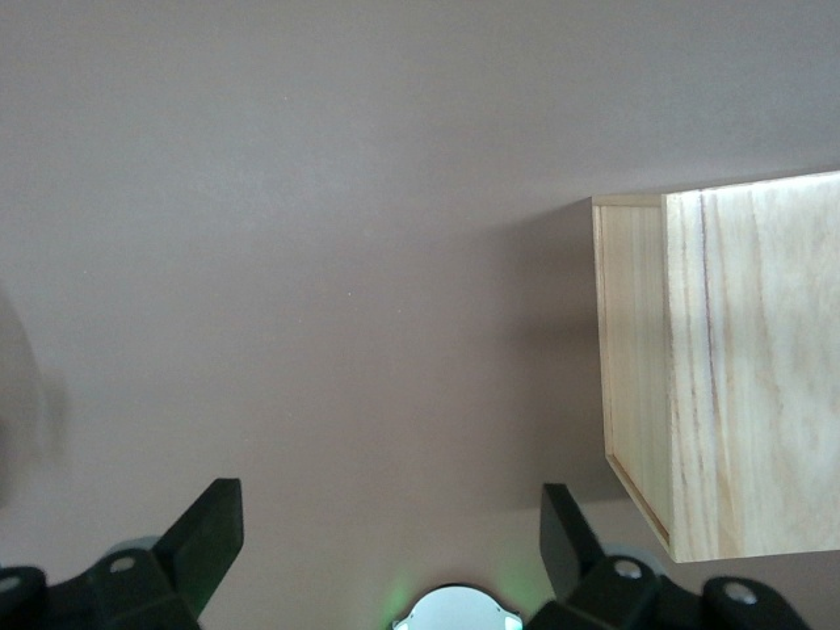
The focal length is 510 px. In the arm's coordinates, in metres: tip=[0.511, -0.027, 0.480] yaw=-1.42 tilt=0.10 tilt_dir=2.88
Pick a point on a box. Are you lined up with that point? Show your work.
Box: at (722, 368)
Where the gripper would land: (431, 299)
Offset right in the image ≈ 0.254 m
Offset up in the image ≈ -0.034 m
Image right, in the arm's axes = (cos(yaw), sin(yaw)) = (cos(-1.42), sin(-1.42)) = (0.150, -0.989)
Image up, in the arm's axes = (-sin(yaw), cos(yaw)) = (0.989, 0.150)
Move = offset right · image right + offset up · image up = 0.254 · (0.150, -0.989) + (-0.034) · (0.989, 0.150) = (0.004, -0.256) m
Goal = tip + move = (0.511, -0.027) + (0.004, -0.256) = (0.515, -0.283) m
Length of the move = √(0.004² + (-0.256)²) = 0.256 m
Lined up (within 0.02 m)? 0.256 ≥ 0.02, so no
